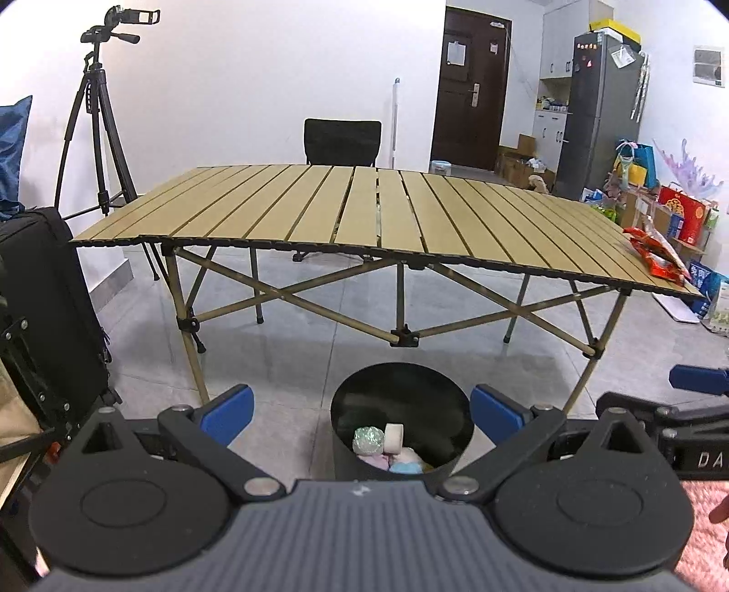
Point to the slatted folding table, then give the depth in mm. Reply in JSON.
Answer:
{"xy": [319, 205], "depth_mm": 544}

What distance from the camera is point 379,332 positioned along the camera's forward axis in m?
0.55

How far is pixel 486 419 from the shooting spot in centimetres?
11.8

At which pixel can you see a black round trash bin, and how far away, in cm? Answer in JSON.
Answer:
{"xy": [346, 410], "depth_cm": 55.6}

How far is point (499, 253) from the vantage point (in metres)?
0.43

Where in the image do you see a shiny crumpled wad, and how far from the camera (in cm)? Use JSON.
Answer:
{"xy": [368, 440], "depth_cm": 58.4}

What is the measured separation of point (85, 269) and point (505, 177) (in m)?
4.12

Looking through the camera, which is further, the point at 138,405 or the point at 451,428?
the point at 138,405

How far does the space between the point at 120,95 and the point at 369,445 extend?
2.68 m

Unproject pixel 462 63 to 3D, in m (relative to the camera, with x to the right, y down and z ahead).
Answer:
(1.200, -2.940, 3.242)

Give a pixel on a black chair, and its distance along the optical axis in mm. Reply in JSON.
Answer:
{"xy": [342, 141], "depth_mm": 1436}

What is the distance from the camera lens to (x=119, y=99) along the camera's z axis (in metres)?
1.62

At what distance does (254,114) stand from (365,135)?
0.85 metres

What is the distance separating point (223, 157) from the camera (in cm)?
191.1

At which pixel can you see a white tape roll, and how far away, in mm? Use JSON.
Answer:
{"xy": [394, 437], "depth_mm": 610}

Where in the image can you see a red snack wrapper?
(656, 255)

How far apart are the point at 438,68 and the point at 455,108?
2354mm

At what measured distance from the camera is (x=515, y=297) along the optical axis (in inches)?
51.71

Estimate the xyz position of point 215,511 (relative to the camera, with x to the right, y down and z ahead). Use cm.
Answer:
(-2.6, 3.7, 4.8)

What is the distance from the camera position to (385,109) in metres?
1.75

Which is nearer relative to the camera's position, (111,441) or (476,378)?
(111,441)

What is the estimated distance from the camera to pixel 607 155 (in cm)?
212.1

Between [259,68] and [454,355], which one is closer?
[454,355]
